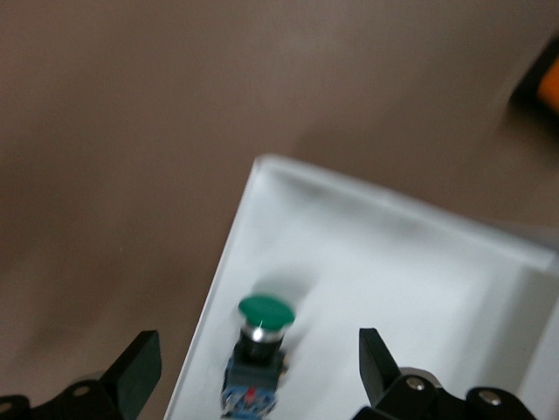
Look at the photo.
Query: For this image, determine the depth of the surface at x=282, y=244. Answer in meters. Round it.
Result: It's about 0.31m away.
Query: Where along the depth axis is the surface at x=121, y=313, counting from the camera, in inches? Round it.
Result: 13in or so.
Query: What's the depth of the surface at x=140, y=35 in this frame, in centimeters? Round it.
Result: 29cm from the camera.
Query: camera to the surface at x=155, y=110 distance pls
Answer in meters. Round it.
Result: 0.30m, roughly.
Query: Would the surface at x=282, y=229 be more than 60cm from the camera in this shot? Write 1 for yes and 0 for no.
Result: 0
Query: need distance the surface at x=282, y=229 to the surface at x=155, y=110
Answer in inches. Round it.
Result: It comes to 6in.
